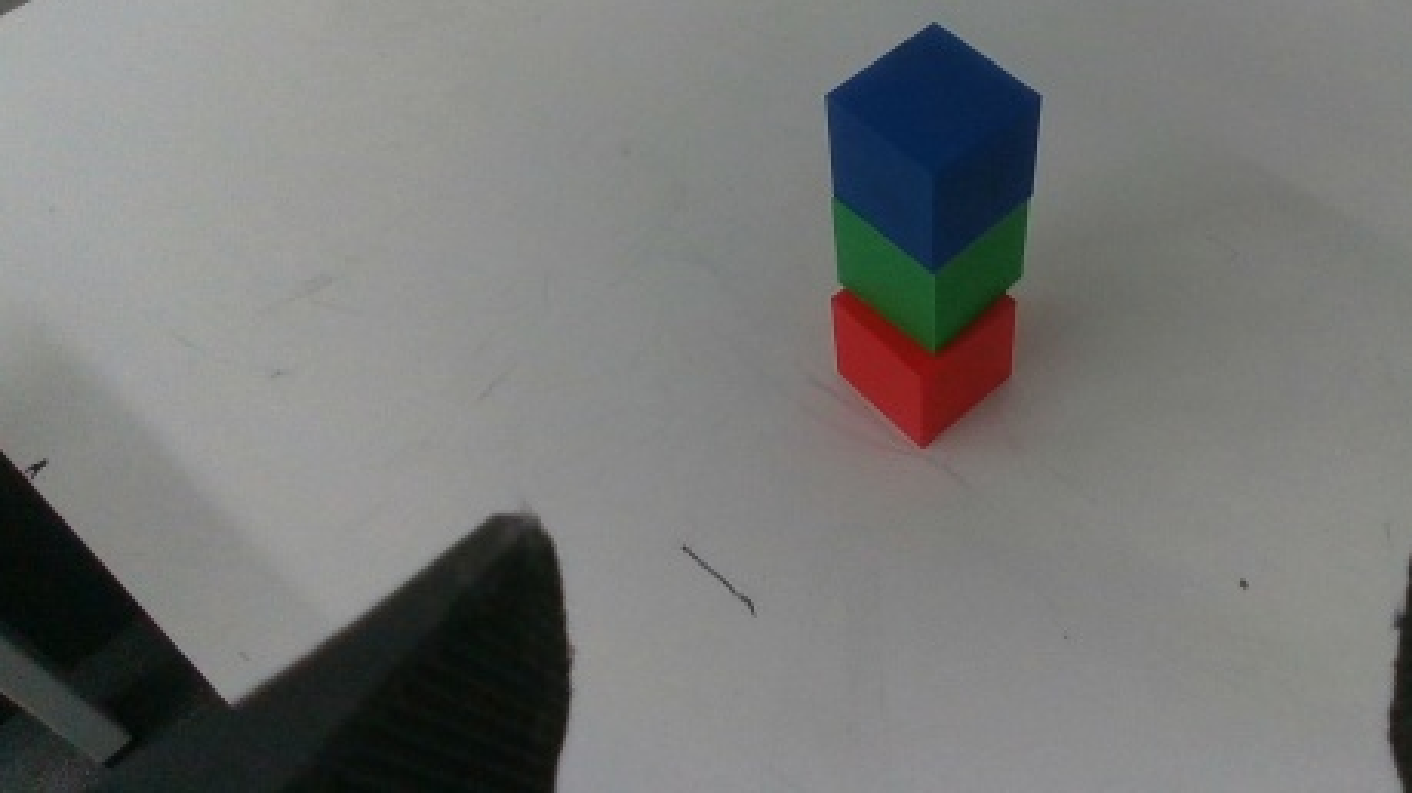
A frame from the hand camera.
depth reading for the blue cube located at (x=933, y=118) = 0.435 m.
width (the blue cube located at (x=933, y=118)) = 0.070 m.
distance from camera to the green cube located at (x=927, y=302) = 0.477 m.
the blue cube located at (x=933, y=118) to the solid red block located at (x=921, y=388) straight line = 0.116 m.
